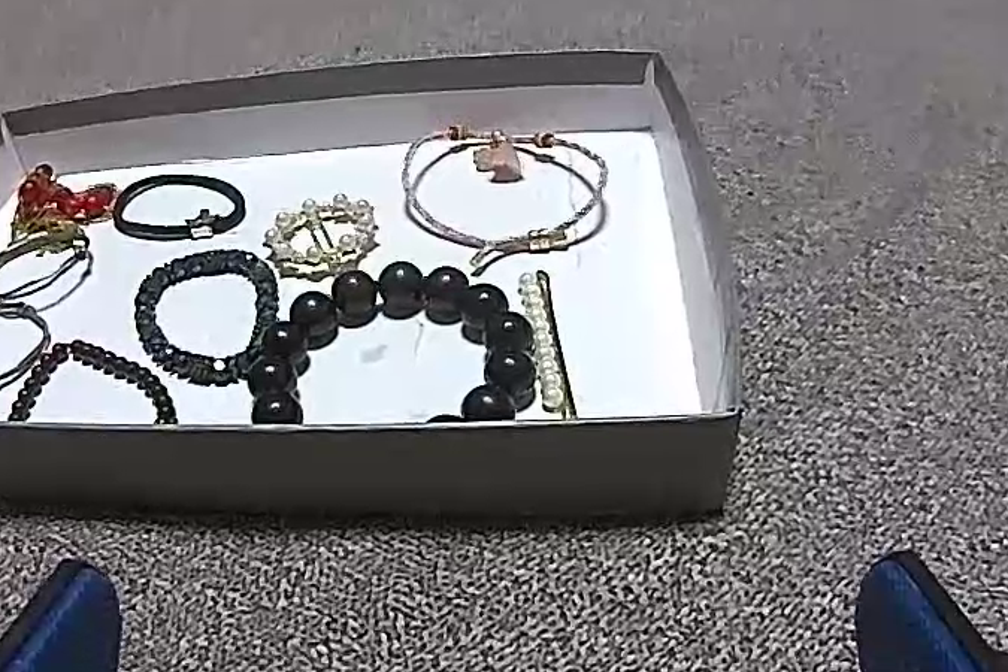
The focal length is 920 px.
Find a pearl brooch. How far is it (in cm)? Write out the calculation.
Location: (323, 238)
Edge pixels: (267, 257), (376, 215)
Size in pixels = sqrt((376 - 267)^2 + (257 - 215)^2) = 117 px
Physical size: about 4.2 cm
Distance = focal length * physical size / size in pixels = 920 * 4.2 / 117 = 33.0 cm
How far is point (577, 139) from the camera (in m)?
0.36
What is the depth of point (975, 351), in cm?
25.6
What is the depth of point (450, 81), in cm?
35.4
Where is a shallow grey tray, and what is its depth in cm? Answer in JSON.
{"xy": [268, 474], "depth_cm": 21.9}
